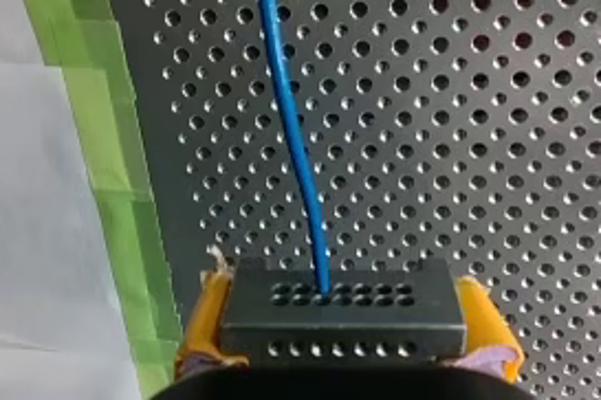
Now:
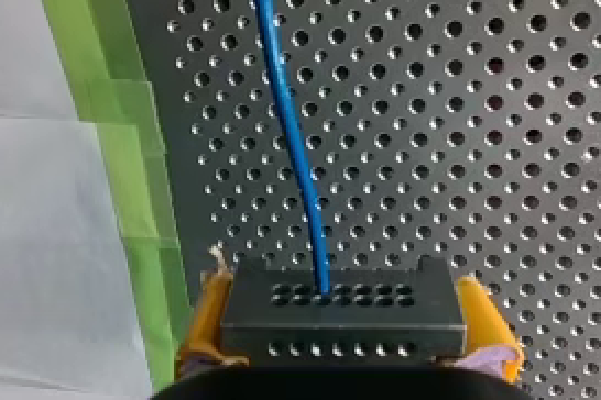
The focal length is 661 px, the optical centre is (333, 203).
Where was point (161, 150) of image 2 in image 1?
[132, 97]
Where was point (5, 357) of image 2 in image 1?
out of view
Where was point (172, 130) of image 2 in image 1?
[143, 75]
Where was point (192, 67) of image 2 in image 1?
[162, 5]
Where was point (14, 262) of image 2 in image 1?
out of view
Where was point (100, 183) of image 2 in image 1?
[68, 132]
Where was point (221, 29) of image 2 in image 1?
out of view
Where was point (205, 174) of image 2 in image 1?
[179, 122]
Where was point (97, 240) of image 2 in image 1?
[68, 194]
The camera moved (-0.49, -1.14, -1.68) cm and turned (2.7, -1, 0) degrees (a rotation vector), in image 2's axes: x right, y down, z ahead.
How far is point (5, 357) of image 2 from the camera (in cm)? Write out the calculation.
Match in image 1: out of view, so can't triangulate
Estimated depth ~ 54.6 cm
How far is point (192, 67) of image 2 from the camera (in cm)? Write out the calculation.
Match in image 1: (162, 5)
Lens distortion: small
With the camera's turn undone = (162, 5) rotated by (-2.7, 1, 0) degrees = (176, 39)
Disparity in y = 39 - 67 = -28 px
Pixels from centre = 39 - 203 = -164 px
Depth = (focal length * move down - pixels from centre * move ahead) / disparity = (661 * (-1.14) - (-164) * (-1.68)) / (-28) = (-753.54 - 275.52) / (-28) = -1029.06 / (-28) = 36.8 cm
